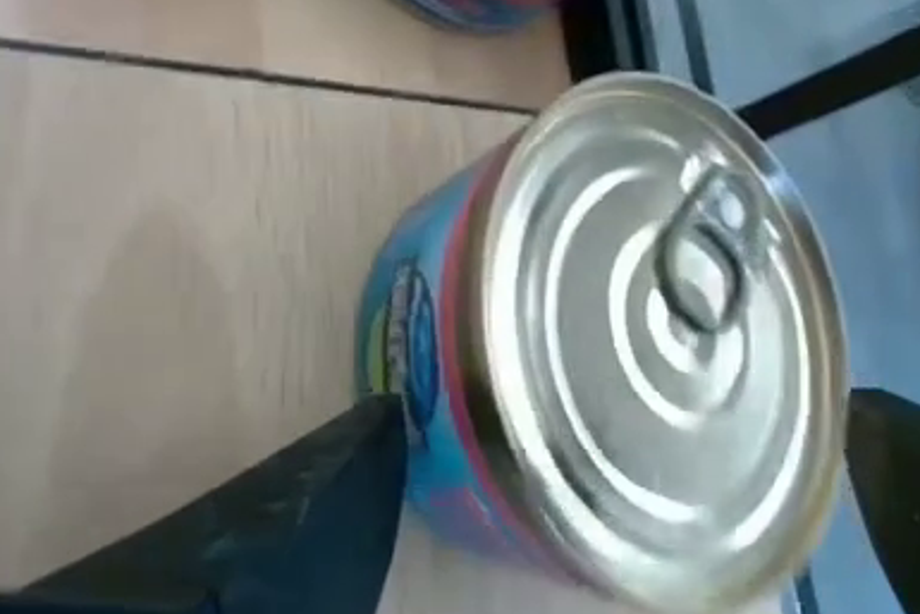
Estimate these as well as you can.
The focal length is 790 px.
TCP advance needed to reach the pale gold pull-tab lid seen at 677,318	1.5 cm
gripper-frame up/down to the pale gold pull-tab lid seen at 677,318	up by 1.2 cm
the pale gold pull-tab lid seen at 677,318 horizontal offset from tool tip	right by 1.0 cm
